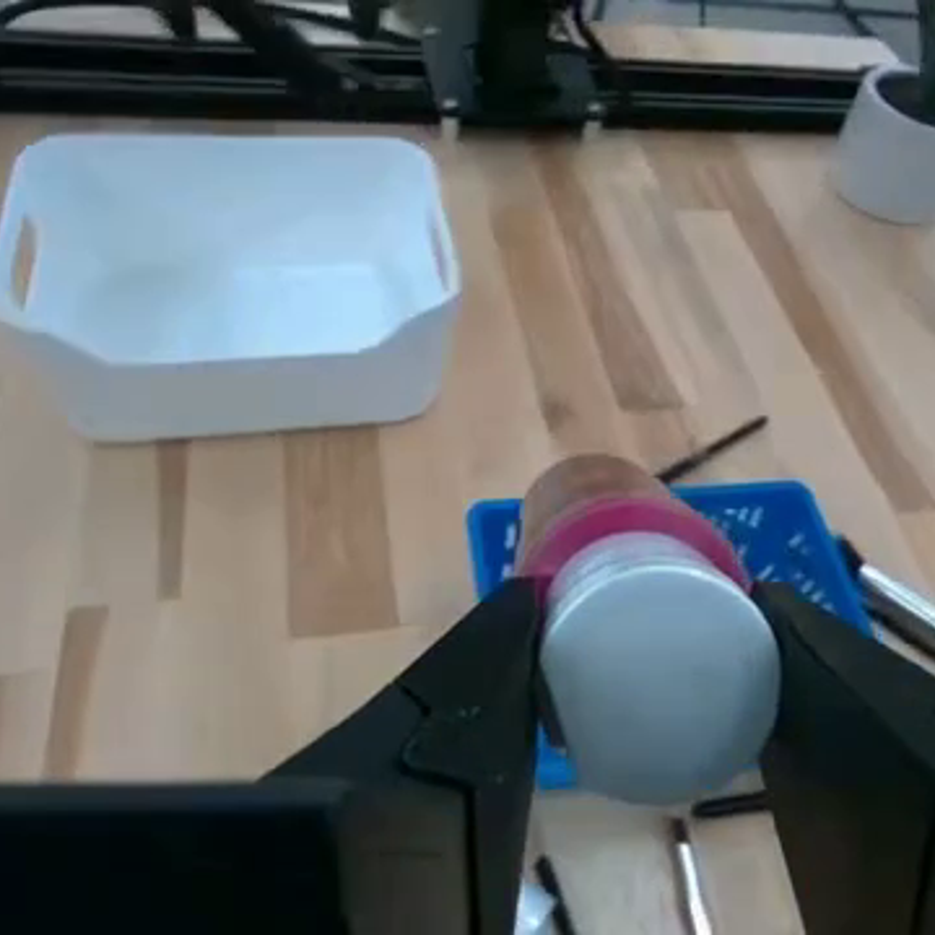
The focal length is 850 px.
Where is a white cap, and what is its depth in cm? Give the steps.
Pixel: (660, 653)
Opposite edges: (553, 698), (769, 629)
Span in the image = √((769 - 553)² + (698 - 629)²) = 227 px
Actual span ≈ 2.4 cm
Distance from the camera = focal length × actual span / span in the image = 850 × 2.4 / 227 = 9.0 cm
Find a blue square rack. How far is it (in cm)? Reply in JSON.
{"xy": [764, 515], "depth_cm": 38.2}
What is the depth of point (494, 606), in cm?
9.6
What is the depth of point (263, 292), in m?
0.478
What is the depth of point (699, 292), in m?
0.546
